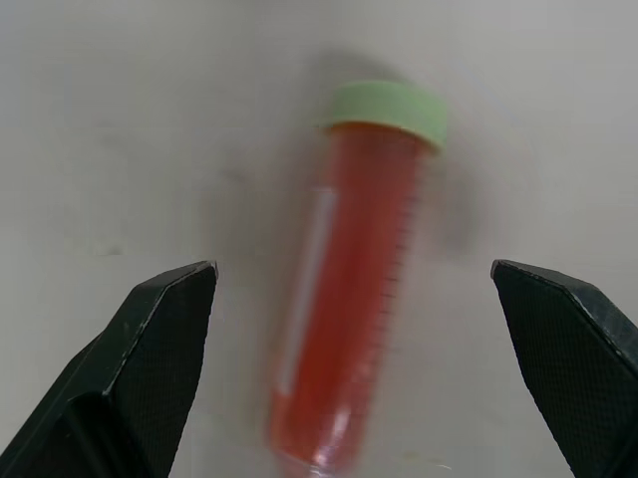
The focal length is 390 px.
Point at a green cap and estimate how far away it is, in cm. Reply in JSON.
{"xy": [386, 104], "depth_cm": 10.2}
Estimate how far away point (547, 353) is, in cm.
7.7
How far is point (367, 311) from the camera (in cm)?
10.9
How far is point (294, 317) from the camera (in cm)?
11.7
